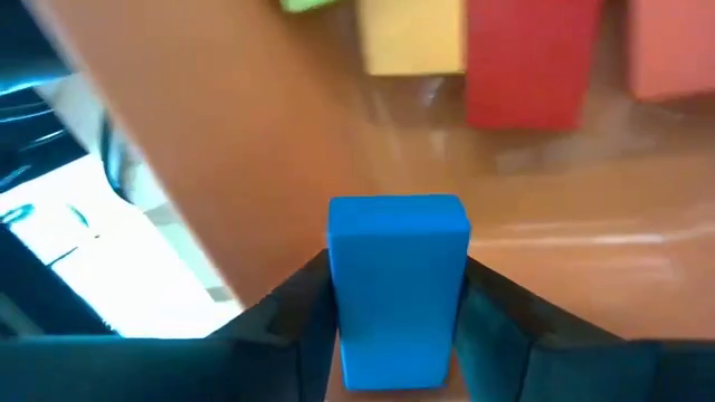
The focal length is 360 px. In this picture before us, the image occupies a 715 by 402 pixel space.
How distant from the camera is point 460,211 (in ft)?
0.27

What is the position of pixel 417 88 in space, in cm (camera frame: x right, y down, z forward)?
(2.0, -4.1, 12.9)

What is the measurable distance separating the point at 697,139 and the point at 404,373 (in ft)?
0.36

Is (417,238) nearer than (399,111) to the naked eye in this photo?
Yes

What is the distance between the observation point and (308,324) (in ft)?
0.21

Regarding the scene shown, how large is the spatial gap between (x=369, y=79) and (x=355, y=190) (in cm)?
4.2

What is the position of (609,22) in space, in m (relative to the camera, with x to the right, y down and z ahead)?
(0.068, -0.049, 0.097)

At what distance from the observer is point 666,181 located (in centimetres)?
11.5

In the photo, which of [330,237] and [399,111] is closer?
[330,237]

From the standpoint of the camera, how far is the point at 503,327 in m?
0.07

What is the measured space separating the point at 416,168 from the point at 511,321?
8.7 centimetres

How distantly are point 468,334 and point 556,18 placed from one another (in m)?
0.08

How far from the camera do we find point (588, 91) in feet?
0.36

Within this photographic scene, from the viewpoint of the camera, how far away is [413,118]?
0.445 feet

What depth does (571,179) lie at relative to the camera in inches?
4.97

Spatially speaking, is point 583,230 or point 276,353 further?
point 583,230

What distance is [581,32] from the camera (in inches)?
3.26

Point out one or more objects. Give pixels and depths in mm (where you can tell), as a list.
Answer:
- yellow block (412, 36)
- red block (525, 61): 90 mm
- blue block (398, 284): 85 mm
